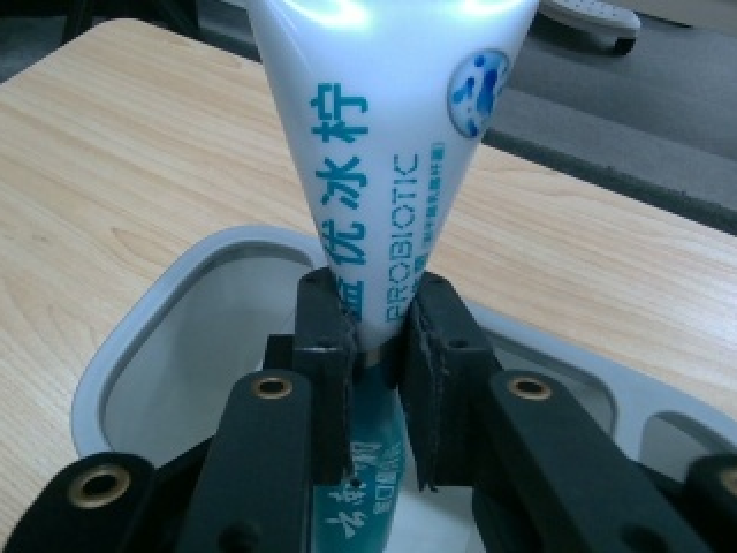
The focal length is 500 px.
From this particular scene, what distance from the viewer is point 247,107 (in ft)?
1.135

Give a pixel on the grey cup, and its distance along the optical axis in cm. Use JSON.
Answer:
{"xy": [132, 335], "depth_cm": 11.5}

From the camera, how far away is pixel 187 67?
0.366 metres

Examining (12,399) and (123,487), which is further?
(12,399)

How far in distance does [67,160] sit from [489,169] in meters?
0.269

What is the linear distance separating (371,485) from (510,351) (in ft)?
0.165

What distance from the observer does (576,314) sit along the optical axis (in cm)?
27.3

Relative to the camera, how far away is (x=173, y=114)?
33.4cm

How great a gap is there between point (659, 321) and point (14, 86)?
0.440m

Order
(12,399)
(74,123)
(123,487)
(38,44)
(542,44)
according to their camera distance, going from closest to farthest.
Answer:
(123,487) → (12,399) → (74,123) → (38,44) → (542,44)

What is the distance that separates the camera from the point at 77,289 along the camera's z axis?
0.247 m

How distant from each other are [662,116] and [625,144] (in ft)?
0.614

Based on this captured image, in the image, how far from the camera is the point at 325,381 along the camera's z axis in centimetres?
7.7

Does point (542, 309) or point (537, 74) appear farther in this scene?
point (537, 74)

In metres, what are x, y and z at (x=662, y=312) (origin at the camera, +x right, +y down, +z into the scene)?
(0.156, 0.019, 0.280)

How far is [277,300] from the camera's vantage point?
6.07 inches

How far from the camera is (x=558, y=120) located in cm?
136.7

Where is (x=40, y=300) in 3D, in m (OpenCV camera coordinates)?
(-0.167, 0.012, 0.240)

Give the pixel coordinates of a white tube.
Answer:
(392, 148)
